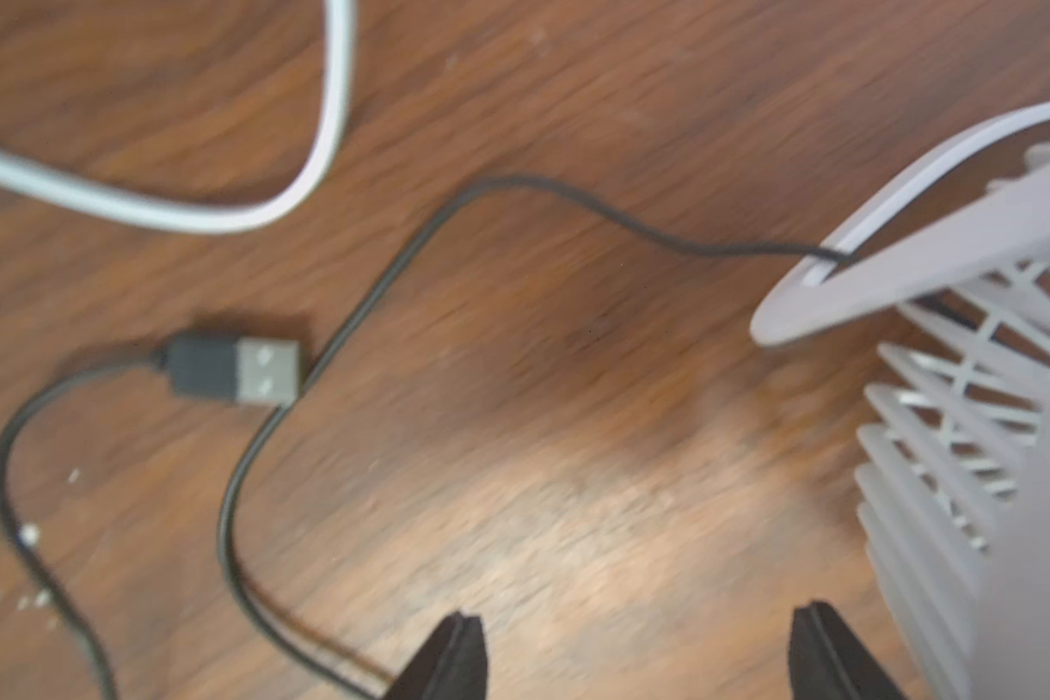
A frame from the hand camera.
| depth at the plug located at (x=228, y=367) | 0.129 metres. |
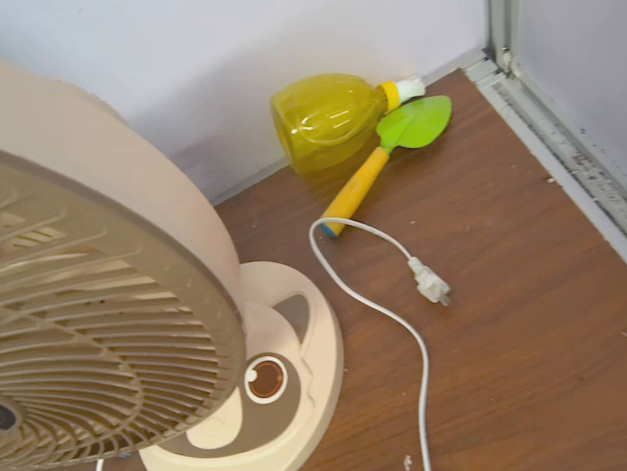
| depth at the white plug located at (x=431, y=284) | 0.334 metres. |
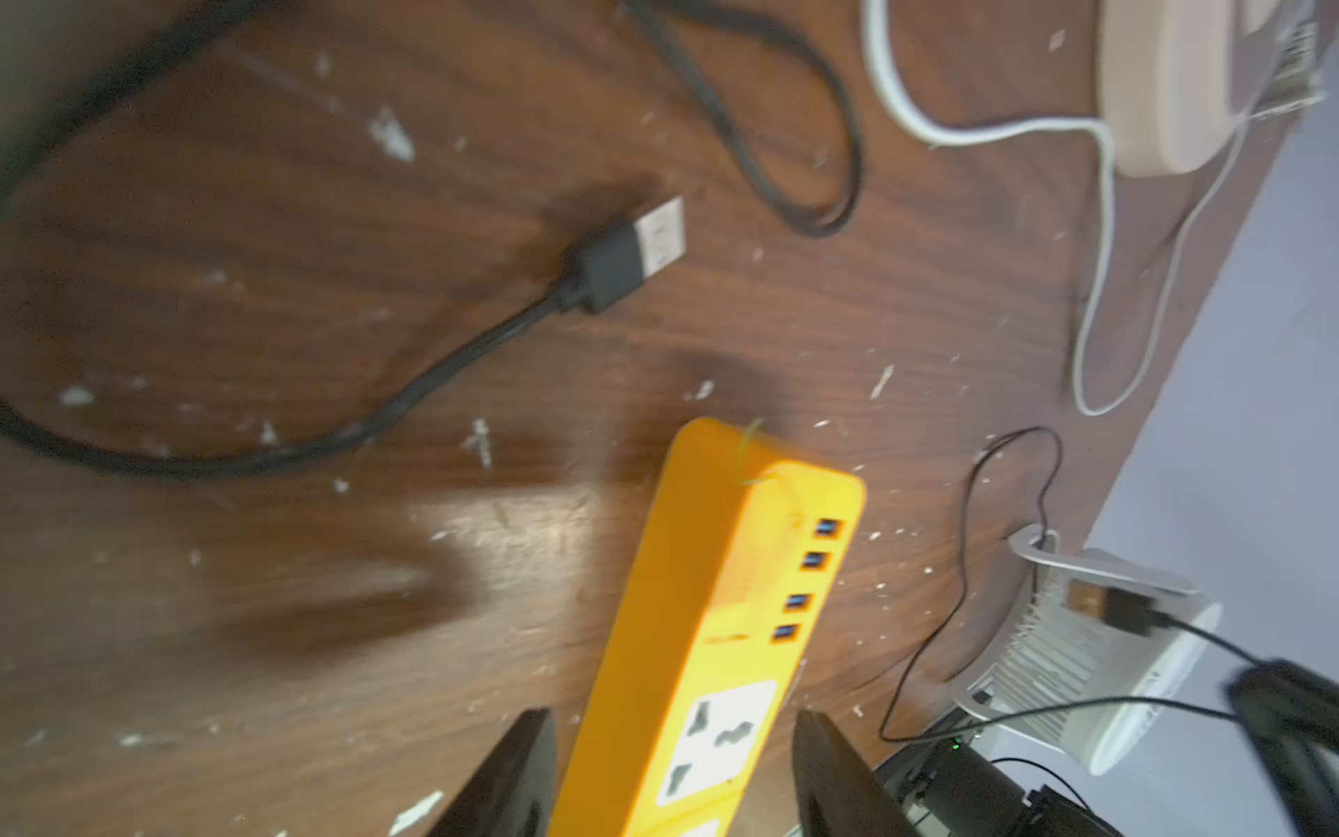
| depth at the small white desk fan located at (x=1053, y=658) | 0.293 metres. |
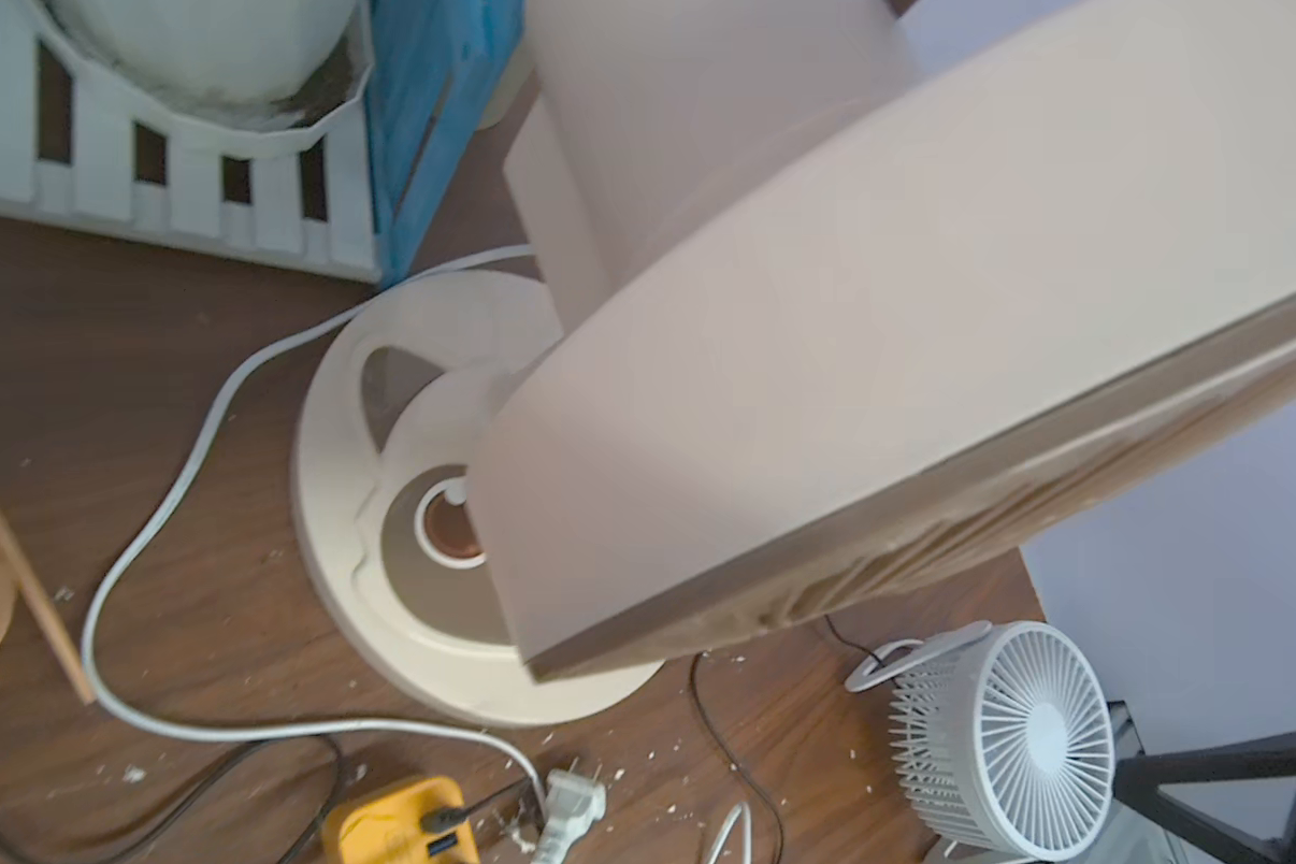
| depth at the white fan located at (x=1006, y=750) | 0.386 metres. |
